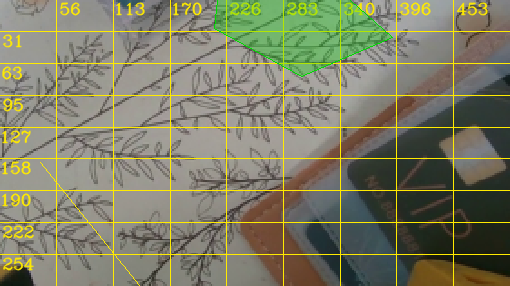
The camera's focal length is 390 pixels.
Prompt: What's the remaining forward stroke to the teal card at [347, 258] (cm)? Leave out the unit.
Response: 0.7

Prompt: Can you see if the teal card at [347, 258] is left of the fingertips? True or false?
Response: false

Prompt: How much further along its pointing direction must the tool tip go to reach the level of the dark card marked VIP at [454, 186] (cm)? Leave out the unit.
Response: 1.0

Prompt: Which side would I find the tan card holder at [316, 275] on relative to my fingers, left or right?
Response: right

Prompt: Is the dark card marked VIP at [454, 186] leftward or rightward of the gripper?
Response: right

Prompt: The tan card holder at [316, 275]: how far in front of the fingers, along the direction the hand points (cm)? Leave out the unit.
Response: 0.9

